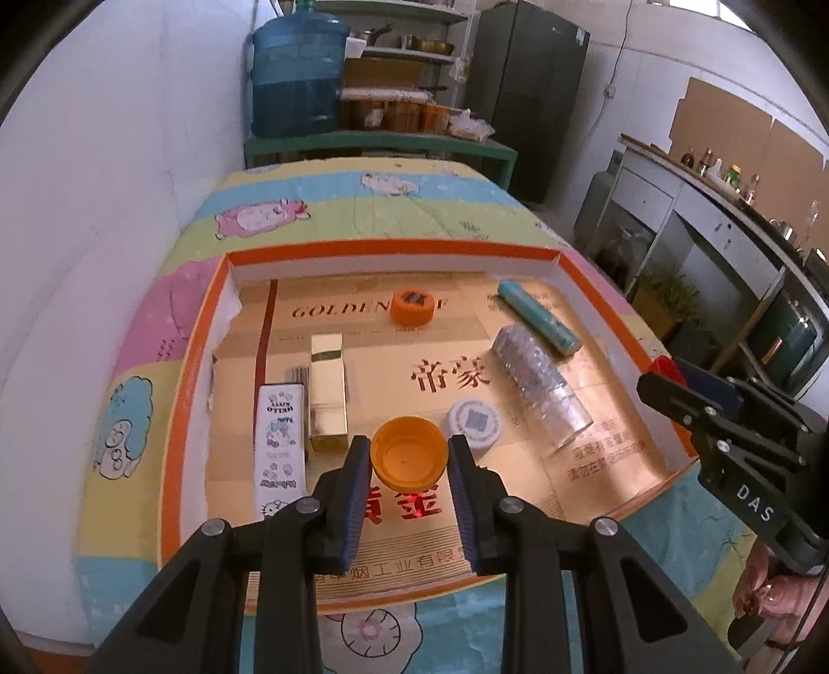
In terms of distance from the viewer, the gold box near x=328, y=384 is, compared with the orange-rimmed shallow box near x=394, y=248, closer.
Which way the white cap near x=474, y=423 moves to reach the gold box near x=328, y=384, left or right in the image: left.
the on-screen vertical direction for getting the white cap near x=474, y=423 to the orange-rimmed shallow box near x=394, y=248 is up
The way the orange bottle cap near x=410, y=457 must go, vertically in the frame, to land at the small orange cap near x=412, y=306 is up.
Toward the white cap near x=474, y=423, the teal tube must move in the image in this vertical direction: down.
